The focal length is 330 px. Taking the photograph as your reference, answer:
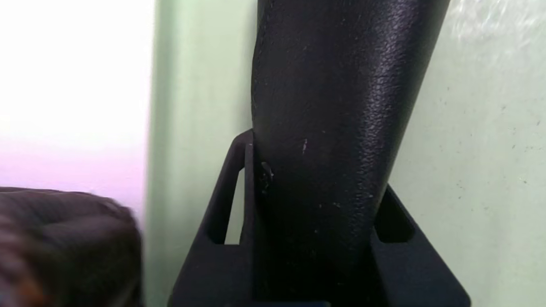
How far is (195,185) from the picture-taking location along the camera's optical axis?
0.549 ft

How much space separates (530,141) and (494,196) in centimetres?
2.6

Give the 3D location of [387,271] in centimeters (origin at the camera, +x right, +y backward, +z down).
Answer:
(2.5, -7.3, 2.6)

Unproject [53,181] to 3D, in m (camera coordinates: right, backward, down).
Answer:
(-0.130, -0.191, 0.017)

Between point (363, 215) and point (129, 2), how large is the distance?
17.1 cm

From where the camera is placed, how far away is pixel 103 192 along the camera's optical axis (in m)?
0.183

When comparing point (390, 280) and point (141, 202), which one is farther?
point (141, 202)

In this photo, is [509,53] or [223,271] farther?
[509,53]

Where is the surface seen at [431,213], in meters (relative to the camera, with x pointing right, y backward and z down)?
(0.070, -0.145, 0.026)

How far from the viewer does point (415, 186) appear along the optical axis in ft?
0.476

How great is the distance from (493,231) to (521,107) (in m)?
0.053

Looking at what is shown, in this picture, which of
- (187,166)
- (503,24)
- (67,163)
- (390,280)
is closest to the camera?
(390,280)

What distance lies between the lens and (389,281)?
0.071 metres

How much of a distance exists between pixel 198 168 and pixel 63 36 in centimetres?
11.5

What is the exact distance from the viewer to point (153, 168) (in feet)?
0.550

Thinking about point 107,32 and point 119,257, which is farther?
point 107,32

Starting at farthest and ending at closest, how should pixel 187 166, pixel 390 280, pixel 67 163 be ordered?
pixel 67 163 > pixel 187 166 > pixel 390 280

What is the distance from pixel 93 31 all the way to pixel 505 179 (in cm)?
21.8

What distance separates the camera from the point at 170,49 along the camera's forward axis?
0.163 m

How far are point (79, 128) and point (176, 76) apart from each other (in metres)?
0.072

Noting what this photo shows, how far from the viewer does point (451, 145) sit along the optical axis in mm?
140

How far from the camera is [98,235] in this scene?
12.6 centimetres

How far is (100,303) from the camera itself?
11.2 centimetres
